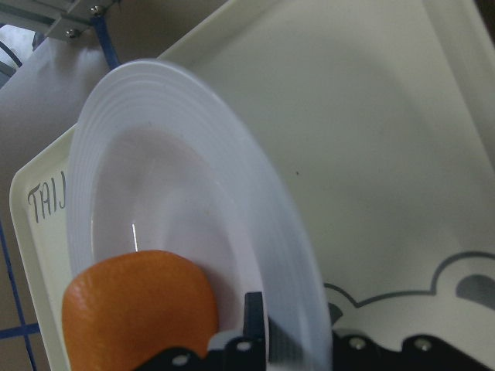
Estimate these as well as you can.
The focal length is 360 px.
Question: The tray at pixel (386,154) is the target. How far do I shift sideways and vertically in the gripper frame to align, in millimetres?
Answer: 50 mm right and 71 mm up

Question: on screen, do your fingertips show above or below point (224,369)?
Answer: above

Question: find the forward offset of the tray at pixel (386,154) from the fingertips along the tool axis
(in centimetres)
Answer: 0.9 cm

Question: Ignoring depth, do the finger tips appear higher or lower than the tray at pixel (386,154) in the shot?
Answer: lower

